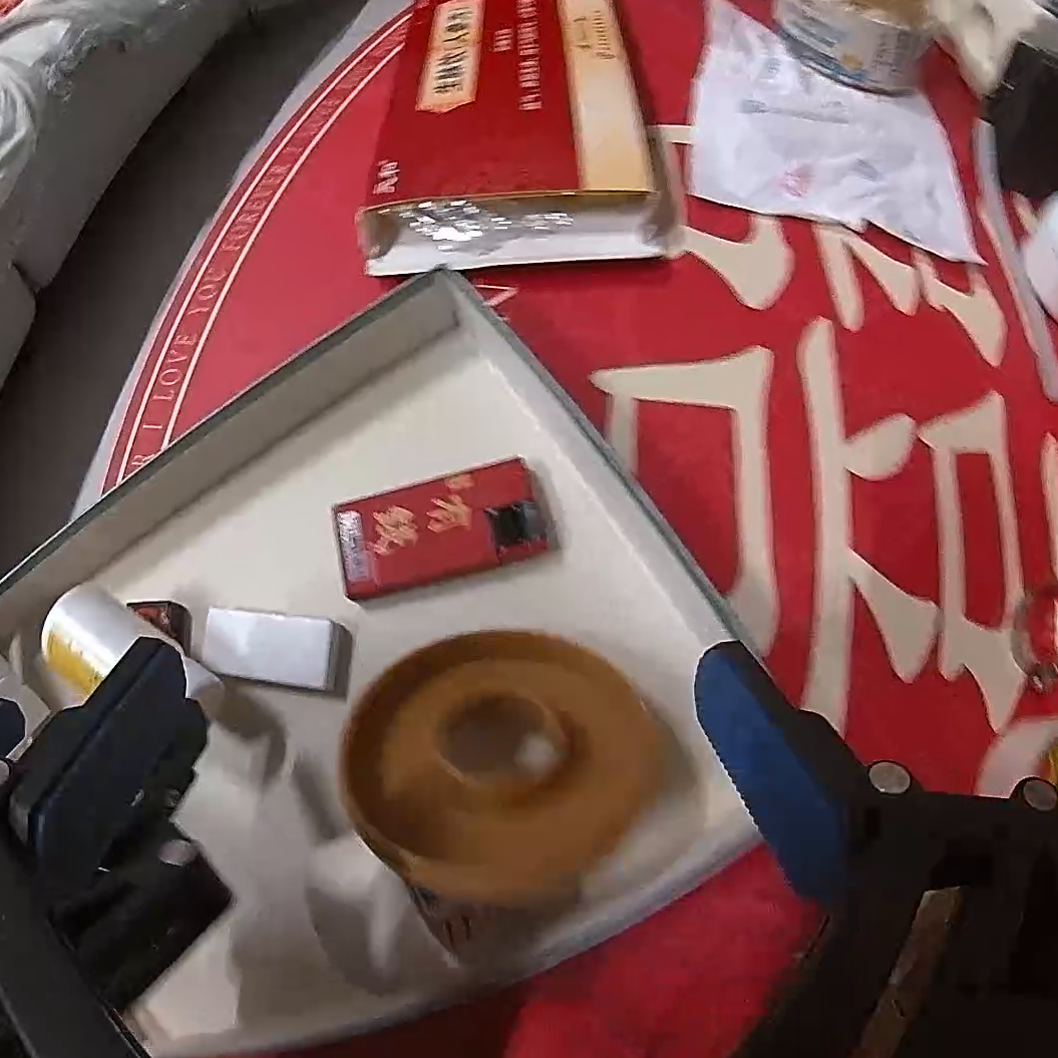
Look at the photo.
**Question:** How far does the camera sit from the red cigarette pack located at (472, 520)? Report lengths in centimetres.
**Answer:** Approx. 19.8 cm.

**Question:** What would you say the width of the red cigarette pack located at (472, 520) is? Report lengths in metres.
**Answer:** Approx. 0.033 m.

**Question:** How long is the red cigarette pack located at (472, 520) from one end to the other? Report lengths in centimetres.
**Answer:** Approx. 6.8 cm.

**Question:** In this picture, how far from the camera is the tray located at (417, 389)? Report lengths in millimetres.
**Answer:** Approx. 234 mm.

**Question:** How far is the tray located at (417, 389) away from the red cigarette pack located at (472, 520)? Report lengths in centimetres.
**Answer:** Approx. 6.2 cm.

